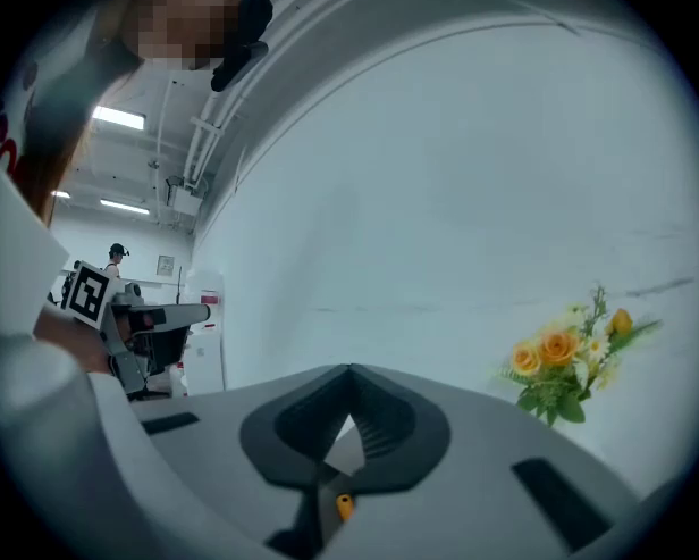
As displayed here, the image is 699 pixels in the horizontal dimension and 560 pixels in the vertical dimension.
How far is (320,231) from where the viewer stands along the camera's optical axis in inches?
19.96

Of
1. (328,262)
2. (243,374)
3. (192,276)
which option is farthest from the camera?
(192,276)

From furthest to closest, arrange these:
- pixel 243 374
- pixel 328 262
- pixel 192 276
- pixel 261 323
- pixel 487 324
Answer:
pixel 192 276, pixel 243 374, pixel 261 323, pixel 328 262, pixel 487 324

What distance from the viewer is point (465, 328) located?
0.264 m

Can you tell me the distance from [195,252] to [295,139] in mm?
3657

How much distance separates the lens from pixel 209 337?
950 millimetres

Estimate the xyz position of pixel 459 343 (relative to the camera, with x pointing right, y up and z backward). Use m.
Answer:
(0.197, -0.114, -0.267)

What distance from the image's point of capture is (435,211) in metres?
0.312

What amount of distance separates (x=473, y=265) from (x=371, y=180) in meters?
0.322

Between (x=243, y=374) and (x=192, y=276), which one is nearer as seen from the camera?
(x=243, y=374)

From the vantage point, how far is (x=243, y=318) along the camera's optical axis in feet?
2.658

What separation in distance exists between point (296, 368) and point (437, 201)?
2.011 feet

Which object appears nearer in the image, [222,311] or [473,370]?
[473,370]

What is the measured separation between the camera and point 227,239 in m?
1.171

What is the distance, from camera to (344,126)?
500 millimetres

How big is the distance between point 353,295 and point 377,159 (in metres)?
0.371

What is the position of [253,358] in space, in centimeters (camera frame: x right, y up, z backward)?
(-45.6, -37.2, -71.1)

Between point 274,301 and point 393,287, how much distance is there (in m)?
0.477

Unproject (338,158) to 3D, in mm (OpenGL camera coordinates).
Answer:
(-36, 400, -496)

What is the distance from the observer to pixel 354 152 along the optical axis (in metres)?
0.457

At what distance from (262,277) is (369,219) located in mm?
541

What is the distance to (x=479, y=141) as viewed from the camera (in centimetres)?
25.2
